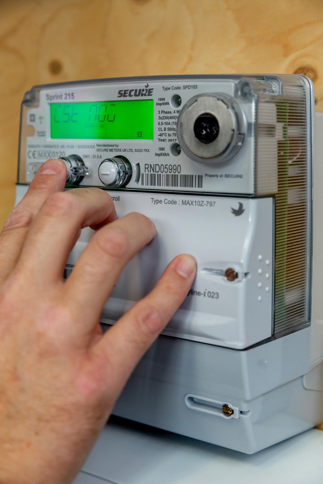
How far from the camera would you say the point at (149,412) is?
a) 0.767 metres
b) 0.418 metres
b
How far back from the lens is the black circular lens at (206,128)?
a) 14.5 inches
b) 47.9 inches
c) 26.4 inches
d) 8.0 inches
a
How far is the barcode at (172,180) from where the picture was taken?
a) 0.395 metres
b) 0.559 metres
a
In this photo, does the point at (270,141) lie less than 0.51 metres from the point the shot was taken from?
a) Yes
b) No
a
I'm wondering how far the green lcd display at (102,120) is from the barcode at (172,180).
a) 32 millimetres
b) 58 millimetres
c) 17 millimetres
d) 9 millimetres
b
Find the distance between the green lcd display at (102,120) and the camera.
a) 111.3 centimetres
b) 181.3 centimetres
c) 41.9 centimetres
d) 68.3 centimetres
c
